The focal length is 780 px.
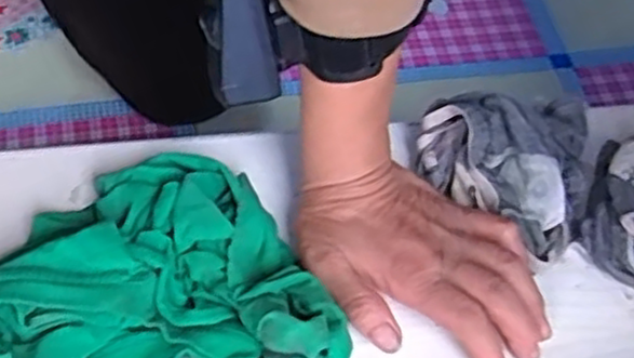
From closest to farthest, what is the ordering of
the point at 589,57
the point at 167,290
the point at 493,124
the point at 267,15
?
the point at 267,15
the point at 167,290
the point at 493,124
the point at 589,57

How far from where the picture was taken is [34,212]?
0.462 meters

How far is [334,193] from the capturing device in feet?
1.444

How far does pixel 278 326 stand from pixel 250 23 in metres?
0.148

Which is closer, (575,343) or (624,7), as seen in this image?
(575,343)

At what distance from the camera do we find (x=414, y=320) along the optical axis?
1.433ft

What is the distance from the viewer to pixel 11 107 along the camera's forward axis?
693mm

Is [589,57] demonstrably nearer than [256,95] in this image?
No

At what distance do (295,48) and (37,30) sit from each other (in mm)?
432

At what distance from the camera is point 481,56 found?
73.7 centimetres

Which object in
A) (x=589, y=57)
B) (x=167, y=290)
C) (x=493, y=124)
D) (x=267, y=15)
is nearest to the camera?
(x=267, y=15)

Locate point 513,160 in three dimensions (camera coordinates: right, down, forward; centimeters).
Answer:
(11.9, -1.1, 47.1)

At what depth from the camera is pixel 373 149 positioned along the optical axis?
440mm

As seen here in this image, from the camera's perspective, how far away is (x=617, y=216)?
1.471ft

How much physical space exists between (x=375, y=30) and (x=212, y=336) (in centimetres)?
17.9

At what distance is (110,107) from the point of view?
69.3 cm

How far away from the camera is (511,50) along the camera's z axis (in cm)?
74.2

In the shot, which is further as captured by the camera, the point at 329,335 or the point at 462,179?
the point at 462,179

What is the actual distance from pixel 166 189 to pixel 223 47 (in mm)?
105

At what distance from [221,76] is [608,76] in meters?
0.472

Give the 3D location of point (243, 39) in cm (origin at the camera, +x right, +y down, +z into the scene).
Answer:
(-3.5, -6.7, 38.0)

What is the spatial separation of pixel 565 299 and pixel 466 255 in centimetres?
7.3

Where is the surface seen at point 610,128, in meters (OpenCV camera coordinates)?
(0.202, -0.035, 0.534)
